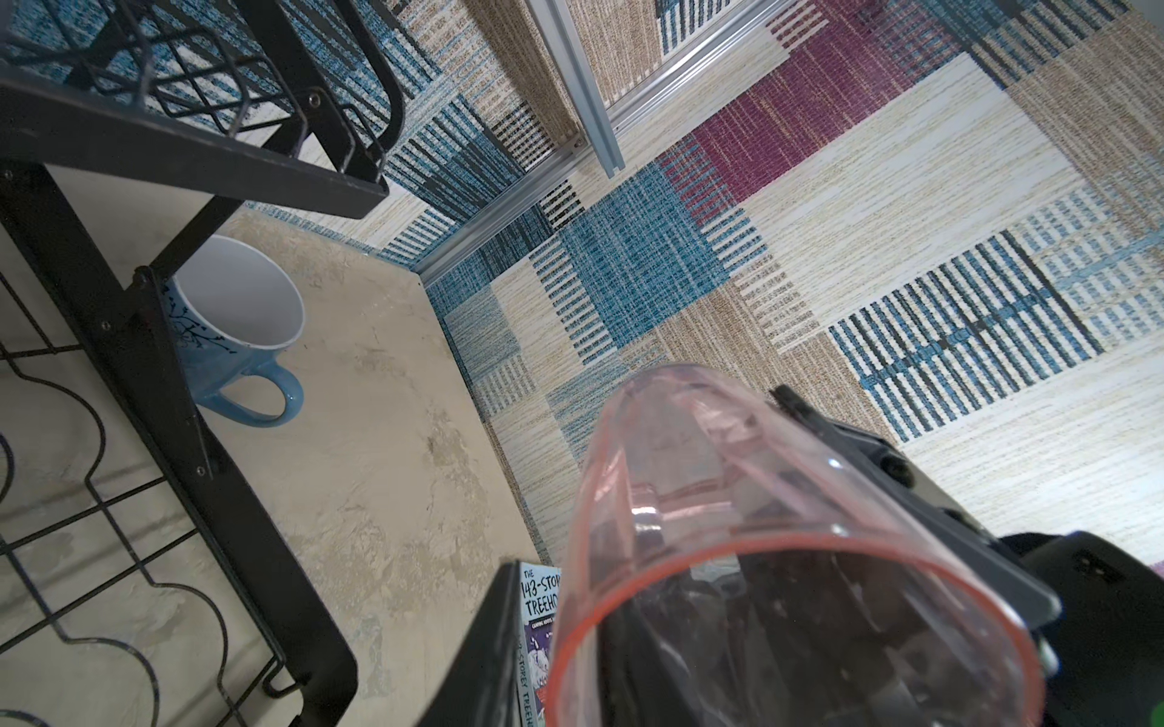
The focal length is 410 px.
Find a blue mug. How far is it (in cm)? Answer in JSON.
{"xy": [231, 340], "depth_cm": 24.1}
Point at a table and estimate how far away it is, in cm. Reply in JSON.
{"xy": [377, 440], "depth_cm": 45.1}
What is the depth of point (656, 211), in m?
0.637
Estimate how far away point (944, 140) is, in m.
0.510
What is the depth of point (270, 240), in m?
0.453
